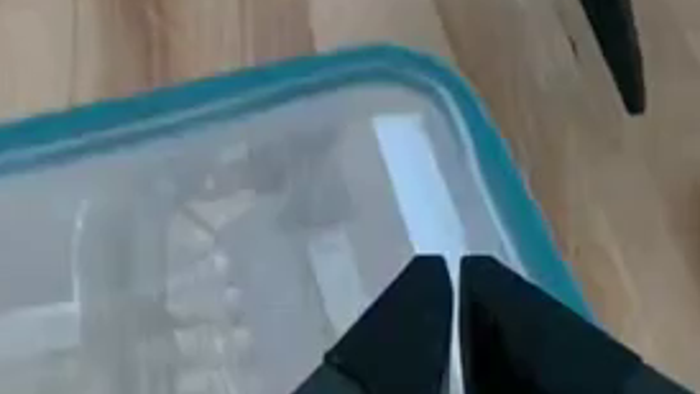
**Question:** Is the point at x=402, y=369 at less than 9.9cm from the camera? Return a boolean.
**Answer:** true

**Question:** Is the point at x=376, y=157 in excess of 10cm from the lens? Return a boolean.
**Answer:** true

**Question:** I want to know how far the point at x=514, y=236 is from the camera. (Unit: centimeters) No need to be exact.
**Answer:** It's 27cm away.

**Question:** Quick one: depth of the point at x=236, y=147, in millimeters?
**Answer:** 290mm or so.

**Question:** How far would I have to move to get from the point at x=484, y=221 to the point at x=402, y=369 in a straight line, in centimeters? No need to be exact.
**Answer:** I get 21cm.

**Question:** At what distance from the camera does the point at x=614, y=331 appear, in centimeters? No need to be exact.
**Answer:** Looks like 26cm.

